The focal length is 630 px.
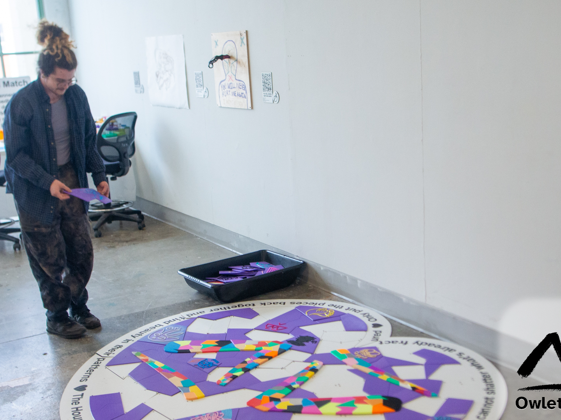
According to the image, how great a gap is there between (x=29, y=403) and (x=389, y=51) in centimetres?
244

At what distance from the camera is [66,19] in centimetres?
757

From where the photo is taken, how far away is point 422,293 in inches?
133

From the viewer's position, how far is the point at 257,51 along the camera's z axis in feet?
14.2

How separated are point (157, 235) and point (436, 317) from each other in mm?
3143

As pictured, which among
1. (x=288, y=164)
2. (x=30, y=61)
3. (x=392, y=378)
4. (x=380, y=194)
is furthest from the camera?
(x=30, y=61)

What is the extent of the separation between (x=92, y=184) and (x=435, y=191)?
186 inches

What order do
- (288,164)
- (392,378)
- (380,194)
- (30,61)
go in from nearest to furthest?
(392,378) < (380,194) < (288,164) < (30,61)

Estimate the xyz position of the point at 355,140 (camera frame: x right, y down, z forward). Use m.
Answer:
(0.43, -0.40, 3.64)

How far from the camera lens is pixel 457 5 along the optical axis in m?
2.85

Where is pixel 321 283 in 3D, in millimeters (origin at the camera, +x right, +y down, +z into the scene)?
(266, 479, 4135)

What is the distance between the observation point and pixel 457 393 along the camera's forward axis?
105 inches

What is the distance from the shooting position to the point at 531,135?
8.71 ft

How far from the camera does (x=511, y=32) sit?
2.65m

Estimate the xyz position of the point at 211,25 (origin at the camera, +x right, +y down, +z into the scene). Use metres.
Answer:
(-0.53, -1.41, 4.83)

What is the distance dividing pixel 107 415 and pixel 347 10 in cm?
242

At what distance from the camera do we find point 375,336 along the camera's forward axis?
3314mm

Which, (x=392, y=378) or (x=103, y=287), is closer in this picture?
(x=392, y=378)

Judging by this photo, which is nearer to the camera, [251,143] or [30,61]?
[251,143]

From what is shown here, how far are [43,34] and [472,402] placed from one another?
8.83 ft

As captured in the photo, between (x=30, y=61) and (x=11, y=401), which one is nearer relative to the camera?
(x=11, y=401)

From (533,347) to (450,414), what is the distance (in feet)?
1.84

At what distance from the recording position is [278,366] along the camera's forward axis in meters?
3.03
